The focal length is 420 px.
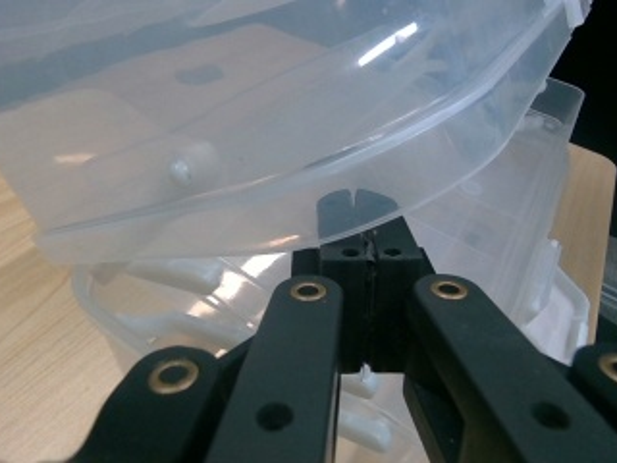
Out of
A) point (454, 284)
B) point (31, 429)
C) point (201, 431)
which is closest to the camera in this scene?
point (201, 431)

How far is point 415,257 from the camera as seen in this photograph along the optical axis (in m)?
0.084

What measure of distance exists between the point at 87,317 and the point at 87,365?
0.035m

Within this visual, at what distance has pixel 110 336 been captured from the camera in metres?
0.268

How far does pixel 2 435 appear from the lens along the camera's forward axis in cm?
22.8

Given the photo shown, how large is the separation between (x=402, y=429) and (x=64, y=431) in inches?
7.62

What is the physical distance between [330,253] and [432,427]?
38 mm

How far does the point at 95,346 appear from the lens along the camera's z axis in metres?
0.270

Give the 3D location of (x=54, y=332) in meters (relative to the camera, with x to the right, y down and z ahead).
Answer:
(-0.164, 0.065, 0.273)

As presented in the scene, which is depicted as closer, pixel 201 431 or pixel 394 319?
pixel 201 431

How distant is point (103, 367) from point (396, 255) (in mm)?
241

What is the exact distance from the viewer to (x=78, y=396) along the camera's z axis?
9.71 inches

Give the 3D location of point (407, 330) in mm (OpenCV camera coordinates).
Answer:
(20, 20, 83)

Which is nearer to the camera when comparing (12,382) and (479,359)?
(479,359)

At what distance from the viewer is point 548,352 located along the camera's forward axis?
22.6cm

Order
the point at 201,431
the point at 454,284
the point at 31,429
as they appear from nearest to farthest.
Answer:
the point at 201,431 → the point at 454,284 → the point at 31,429

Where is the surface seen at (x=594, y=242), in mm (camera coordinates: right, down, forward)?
(285, 11, 405)

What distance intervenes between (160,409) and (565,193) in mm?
516

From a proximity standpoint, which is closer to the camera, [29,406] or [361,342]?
[361,342]

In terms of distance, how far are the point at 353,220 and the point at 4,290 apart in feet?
0.973

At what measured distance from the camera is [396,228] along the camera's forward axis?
9.6cm

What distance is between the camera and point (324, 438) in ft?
0.158

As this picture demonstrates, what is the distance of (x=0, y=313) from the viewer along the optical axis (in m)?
0.279
